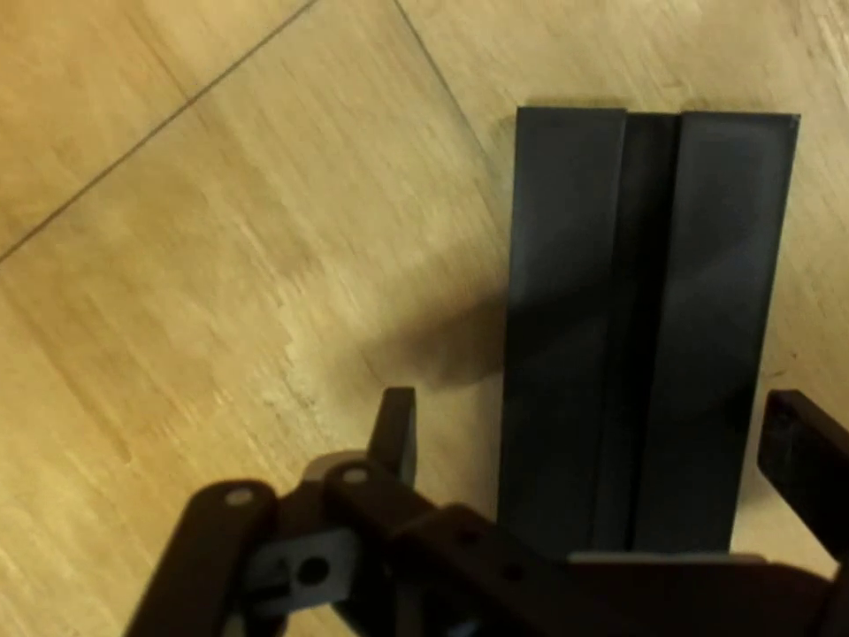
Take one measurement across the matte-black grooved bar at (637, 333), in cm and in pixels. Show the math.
Physical size ~ 6.1 cm
Edges: (505, 326), (762, 340)
Size in the image = sqrt((762 - 505)**2 + (340 - 326)**2) = 257 px
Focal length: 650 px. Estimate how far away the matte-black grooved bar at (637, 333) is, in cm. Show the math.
Distance = focal length * physical size / size in the image = 650 * 6.1 / 257 = 15.4 cm
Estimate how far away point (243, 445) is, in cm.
20.3
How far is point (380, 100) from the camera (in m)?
0.167
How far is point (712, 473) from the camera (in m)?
0.163
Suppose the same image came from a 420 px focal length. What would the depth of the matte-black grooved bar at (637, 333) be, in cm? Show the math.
Distance = focal length * physical size / size in the image = 420 * 6.1 / 257 = 10.0 cm
